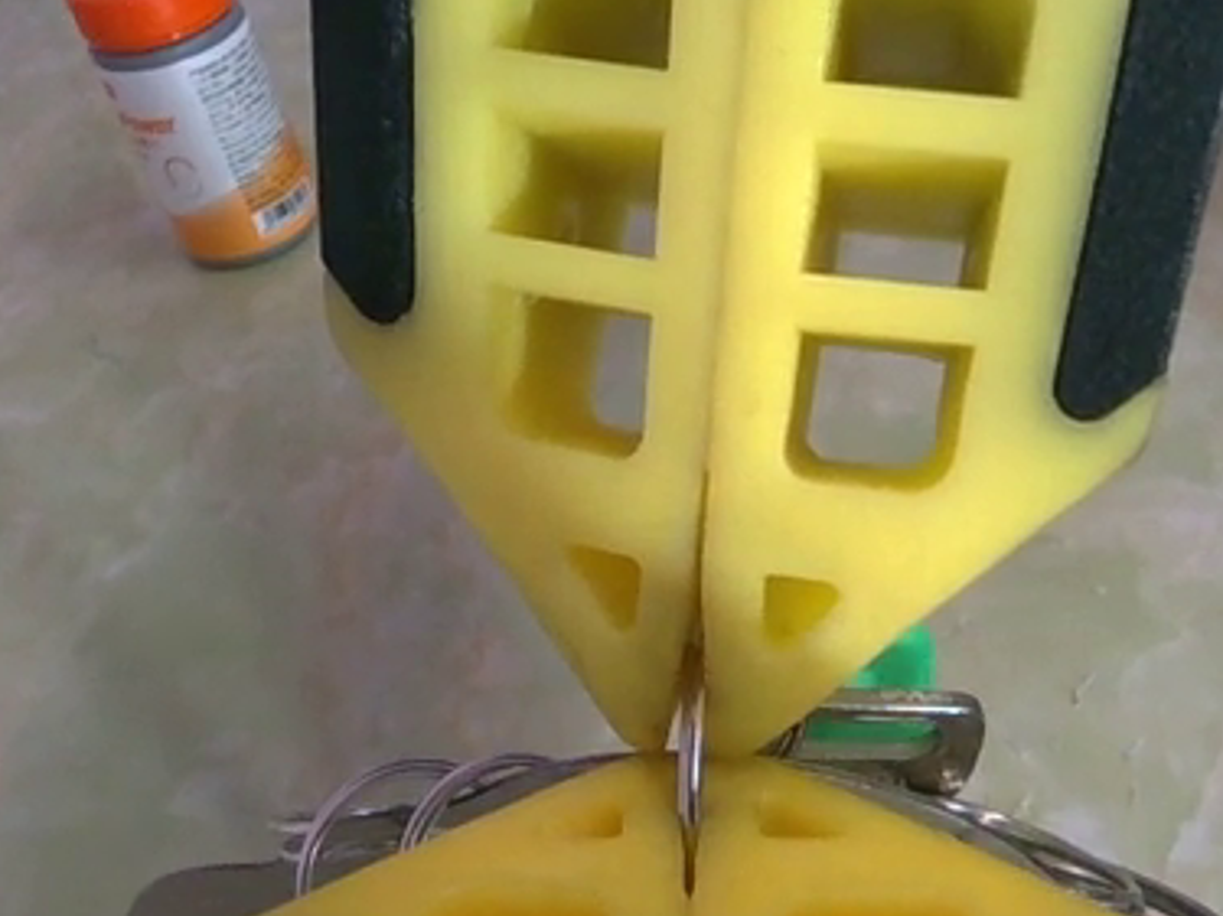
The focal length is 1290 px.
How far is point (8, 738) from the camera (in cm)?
32.4
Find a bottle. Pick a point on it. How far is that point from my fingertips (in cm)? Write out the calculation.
Where the fingertips would meet: pixel (689, 745), depth: about 9.5 cm
Bottle: pixel (158, 11), depth: about 40.9 cm
Forward = object depth - fingertip depth = 40.9 - 9.5 = 31.4 cm
Right of the fingertips: about -16.7 cm
Down from the fingertips: about -13.7 cm
Distance = sqrt(forward^2 + right^2 + down^2) = sqrt(31.4^2 + (-16.7)^2 + (-13.7)^2) = 38.1 cm
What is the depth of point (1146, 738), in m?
0.278
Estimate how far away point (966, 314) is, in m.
0.073
